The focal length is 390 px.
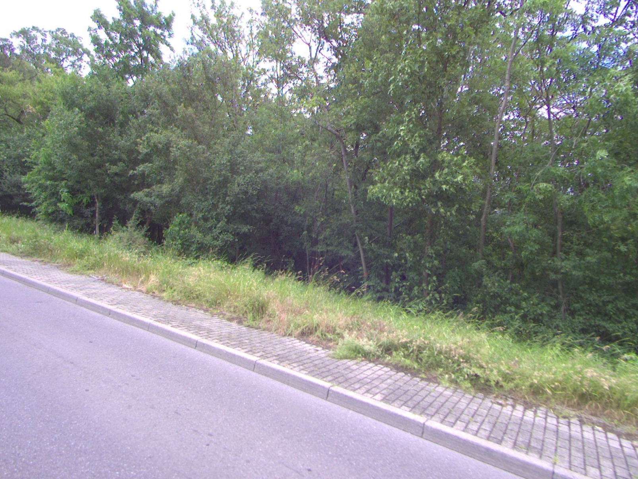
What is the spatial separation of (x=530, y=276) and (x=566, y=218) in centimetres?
167

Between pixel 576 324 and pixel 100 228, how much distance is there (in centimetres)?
2023

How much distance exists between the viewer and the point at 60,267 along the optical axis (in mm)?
9600

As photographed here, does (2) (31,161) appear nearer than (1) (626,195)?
No

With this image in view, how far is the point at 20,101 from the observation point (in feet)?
79.8

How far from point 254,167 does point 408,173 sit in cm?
643

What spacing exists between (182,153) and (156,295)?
23.5ft

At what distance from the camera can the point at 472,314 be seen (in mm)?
10714

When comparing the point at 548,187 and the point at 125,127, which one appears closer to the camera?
the point at 548,187

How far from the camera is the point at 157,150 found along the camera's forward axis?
47.1ft

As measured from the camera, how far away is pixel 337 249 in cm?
1406

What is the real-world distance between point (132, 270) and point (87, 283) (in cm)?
88

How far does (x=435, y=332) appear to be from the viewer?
232 inches

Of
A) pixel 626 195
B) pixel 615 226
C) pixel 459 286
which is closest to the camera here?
pixel 626 195

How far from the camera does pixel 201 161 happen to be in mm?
14510

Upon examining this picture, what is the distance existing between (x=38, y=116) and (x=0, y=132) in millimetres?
2748

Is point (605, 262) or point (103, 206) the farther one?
point (103, 206)

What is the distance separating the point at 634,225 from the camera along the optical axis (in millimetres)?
8927

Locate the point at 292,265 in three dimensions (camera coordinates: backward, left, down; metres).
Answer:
(-16.65, 1.09, 1.07)

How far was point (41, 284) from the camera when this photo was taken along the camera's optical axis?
746cm

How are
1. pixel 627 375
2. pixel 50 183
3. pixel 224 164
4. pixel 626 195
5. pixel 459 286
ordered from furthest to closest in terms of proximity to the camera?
pixel 50 183, pixel 224 164, pixel 459 286, pixel 626 195, pixel 627 375

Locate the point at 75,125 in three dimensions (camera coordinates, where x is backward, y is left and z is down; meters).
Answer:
(-16.28, 9.87, -4.46)

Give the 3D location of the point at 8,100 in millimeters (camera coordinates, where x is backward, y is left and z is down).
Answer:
(-24219, 18663, -8015)
